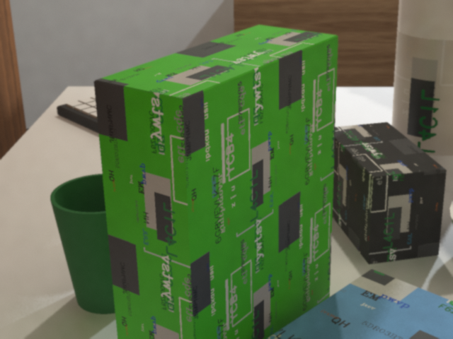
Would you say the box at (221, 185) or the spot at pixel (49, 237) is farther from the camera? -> The spot at pixel (49, 237).
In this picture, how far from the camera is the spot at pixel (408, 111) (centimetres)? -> 76.7 cm.
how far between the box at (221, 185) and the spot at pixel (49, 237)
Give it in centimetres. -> 31.4 cm.
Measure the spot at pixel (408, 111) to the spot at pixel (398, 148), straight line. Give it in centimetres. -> 10.1 cm.
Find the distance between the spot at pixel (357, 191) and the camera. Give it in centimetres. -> 66.3 cm.
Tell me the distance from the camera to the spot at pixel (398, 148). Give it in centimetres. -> 67.9 cm.
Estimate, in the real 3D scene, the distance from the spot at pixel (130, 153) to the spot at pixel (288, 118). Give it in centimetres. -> 10.9 cm.
